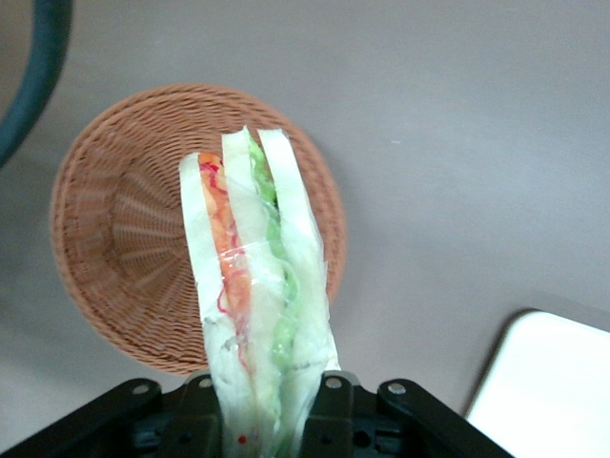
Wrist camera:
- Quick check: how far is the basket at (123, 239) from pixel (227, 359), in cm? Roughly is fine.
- 33 cm
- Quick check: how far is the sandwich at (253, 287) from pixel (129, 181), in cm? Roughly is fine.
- 32 cm
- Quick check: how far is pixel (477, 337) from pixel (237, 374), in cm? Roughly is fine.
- 38 cm
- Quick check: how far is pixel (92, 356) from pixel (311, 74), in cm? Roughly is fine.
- 42 cm
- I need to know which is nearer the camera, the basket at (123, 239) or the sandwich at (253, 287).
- The sandwich
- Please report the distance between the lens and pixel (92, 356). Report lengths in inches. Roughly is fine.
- 18 in
